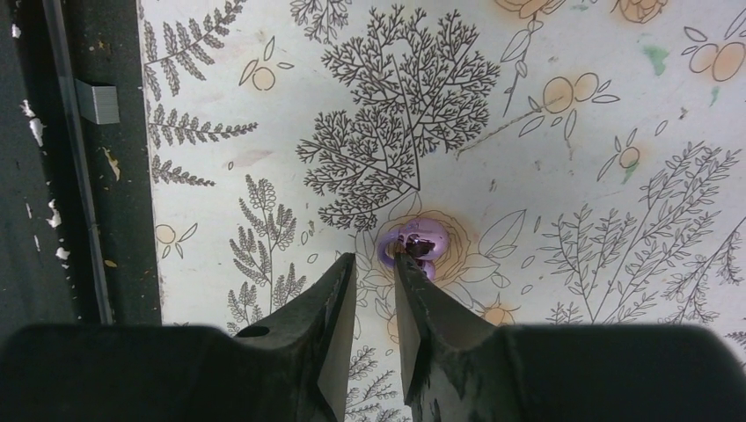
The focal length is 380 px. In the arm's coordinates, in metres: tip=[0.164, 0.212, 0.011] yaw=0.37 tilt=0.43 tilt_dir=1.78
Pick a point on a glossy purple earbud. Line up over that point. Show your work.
Glossy purple earbud: at (420, 235)
Spot straight below the gripper: (373, 248)
Gap right in the image ≈ 0.020 m
Gap up in the image ≈ 0.006 m
Image right, in the arm's axes = (cos(yaw), sin(yaw)) = (cos(0.37), sin(0.37)) = (0.932, 0.362)
Image up, in the arm's axes = (-sin(yaw), cos(yaw)) = (-0.362, 0.932)
Move = gap right × image right + gap up × image up = 0.020 × (0.932, 0.362) + 0.006 × (-0.362, 0.932) = (0.016, 0.013) m
New position = tip + move = (0.164, 0.212) + (0.016, 0.013) = (0.180, 0.225) m
Distance to move = √(0.016² + 0.013²) = 0.021 m
Lined up already (within 0.02 m)? 0.021 ≥ 0.02, so no
